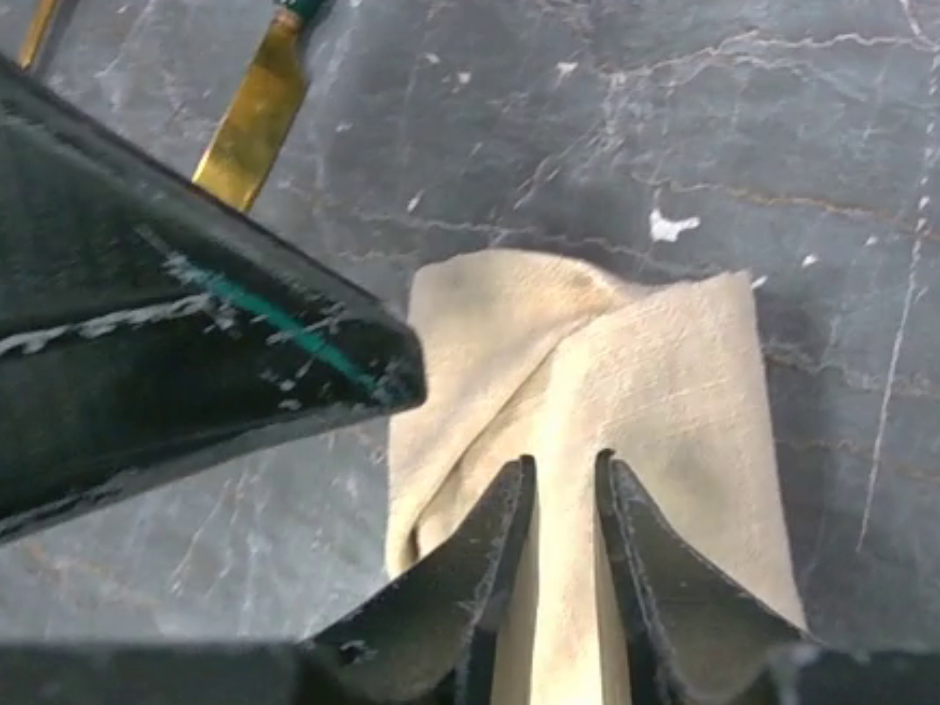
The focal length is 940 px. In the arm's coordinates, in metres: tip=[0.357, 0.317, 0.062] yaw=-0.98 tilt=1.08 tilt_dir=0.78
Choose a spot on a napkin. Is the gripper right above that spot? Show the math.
Napkin: pixel (637, 361)
Going straight down, the gripper lands at: (590, 481)
Offset right in the picture ≈ 0.010 m
Offset up in the picture ≈ 0.020 m
Picture right, in the arm's axes = (cos(yaw), sin(yaw)) = (cos(-0.98), sin(-0.98)) = (0.557, -0.830)
Picture up, in the arm's axes = (-sin(yaw), cos(yaw)) = (0.830, 0.557)
Move = offset right × picture right + offset up × picture up = 0.010 × (0.557, -0.830) + 0.020 × (0.830, 0.557) = (0.022, 0.003) m
Goal = tip + move = (0.357, 0.317) + (0.022, 0.003) = (0.379, 0.320) m
Length of the move = √(0.022² + 0.003²) = 0.022 m
Lined up (within 0.02 m)? 0.022 ≥ 0.02, so no
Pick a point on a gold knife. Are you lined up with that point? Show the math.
Gold knife: pixel (283, 59)
Going straight down, the gripper lands at: (590, 481)
Offset right in the picture ≈ -0.094 m
Offset up in the picture ≈ 0.110 m
Picture right, in the arm's axes = (cos(yaw), sin(yaw)) = (cos(-0.98), sin(-0.98)) = (0.557, -0.830)
Picture up, in the arm's axes = (-sin(yaw), cos(yaw)) = (0.830, 0.557)
Move = offset right × picture right + offset up × picture up = -0.094 × (0.557, -0.830) + 0.110 × (0.830, 0.557) = (0.039, 0.139) m
Goal = tip + move = (0.357, 0.317) + (0.039, 0.139) = (0.396, 0.456) m
Length of the move = √(0.039² + 0.139²) = 0.144 m
Lined up (within 0.02 m)? 0.144 ≥ 0.02, so no
